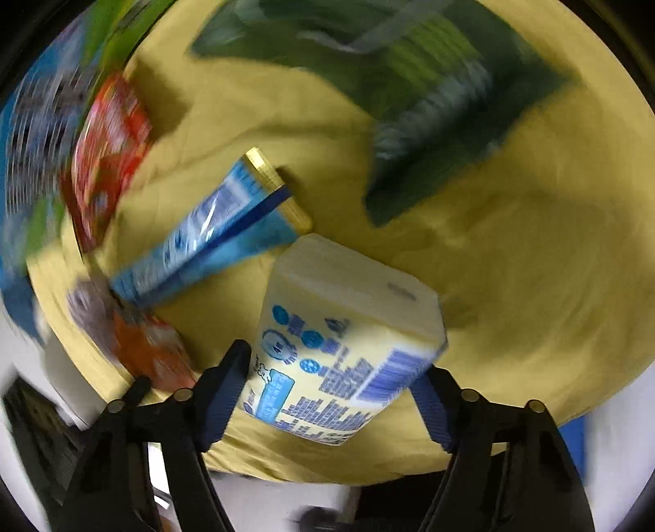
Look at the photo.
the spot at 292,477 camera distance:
17.3 centimeters
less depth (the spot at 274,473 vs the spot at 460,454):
the spot at 460,454
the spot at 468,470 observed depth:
4.0 centimeters
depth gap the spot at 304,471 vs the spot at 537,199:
10.0 centimeters
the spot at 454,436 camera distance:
5.6 centimeters
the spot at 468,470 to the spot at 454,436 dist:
1.6 centimeters
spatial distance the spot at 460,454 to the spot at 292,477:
19.9 centimeters
